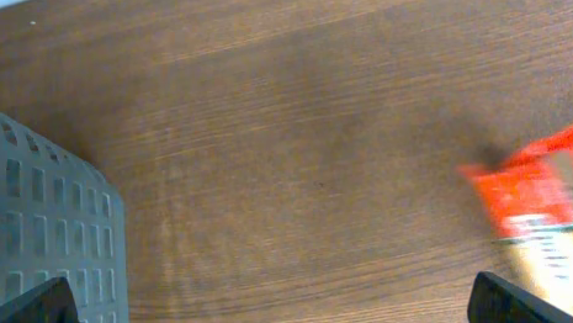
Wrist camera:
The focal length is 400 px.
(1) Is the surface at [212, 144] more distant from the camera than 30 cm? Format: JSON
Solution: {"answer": true}
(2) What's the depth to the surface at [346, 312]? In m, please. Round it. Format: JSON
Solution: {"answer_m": 0.35}
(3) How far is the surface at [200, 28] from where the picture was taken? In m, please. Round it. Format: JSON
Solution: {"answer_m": 0.44}
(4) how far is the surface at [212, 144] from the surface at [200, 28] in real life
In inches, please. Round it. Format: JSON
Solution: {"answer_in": 5}
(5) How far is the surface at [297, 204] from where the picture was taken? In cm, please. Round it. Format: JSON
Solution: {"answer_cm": 38}
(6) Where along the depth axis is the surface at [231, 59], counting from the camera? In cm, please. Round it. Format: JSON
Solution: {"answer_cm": 43}
